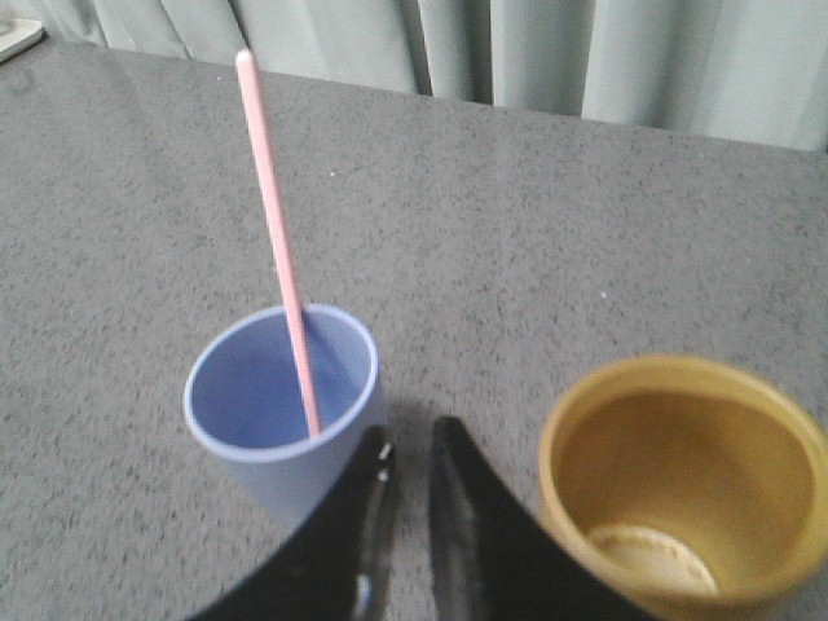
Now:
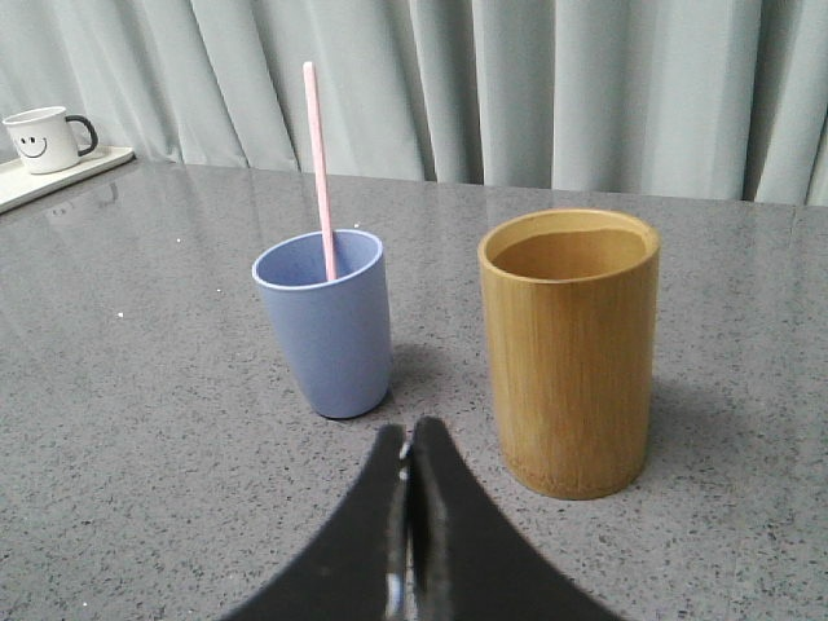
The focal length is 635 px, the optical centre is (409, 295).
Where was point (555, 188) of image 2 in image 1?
[587, 116]
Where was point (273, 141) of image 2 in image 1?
[218, 28]
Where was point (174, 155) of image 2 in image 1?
[94, 36]
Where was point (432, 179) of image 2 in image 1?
[426, 91]
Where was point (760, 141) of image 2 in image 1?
out of view
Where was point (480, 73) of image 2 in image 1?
out of view
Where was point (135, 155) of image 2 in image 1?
[46, 33]
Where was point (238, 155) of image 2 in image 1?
[174, 42]
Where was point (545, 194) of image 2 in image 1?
[574, 126]
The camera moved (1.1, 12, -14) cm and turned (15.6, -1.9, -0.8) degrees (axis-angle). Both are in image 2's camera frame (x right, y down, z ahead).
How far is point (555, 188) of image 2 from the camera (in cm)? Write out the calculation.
In image 1: (587, 116)
Lens distortion: small
Corrected for the turn = (587, 116) rotated by (-15.6, 1.9, 0.8) degrees = (604, 295)
Disparity in y = 295 - 188 = 107 px
Pixels from centre = 295 - 295 = 0 px
Depth = (focal length × move down - pixels from centre × move ahead) / disparity = (635 × 12 - 0 × (-14)) / 107 = (7620 - 0) / 107 = 7620 / 107 = 71.2 cm
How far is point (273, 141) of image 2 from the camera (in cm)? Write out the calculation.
In image 1: (218, 28)
Lens distortion: small
Corrected for the turn = (218, 28) rotated by (-15.6, 1.9, 0.8) degrees = (256, 214)
Disparity in y = 214 - 141 = 73 px
Pixels from centre = 214 - 295 = -81 px
Depth = (focal length × move down - pixels from centre × move ahead) / disparity = (635 × 12 - (-81) × (-14)) / 73 = (7620 - 1134) / 73 = 6486 / 73 = 88.8 cm
